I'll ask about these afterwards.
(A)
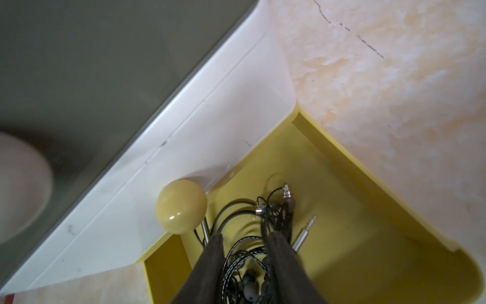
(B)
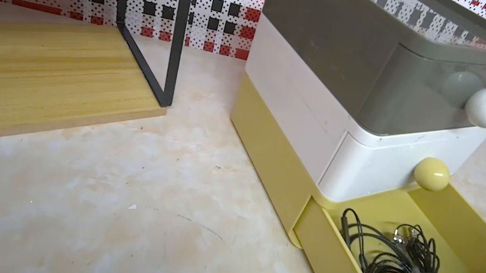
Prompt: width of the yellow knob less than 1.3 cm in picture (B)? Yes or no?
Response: No

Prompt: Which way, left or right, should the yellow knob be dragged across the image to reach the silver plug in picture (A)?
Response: right

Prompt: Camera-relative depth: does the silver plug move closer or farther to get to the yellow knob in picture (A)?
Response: closer

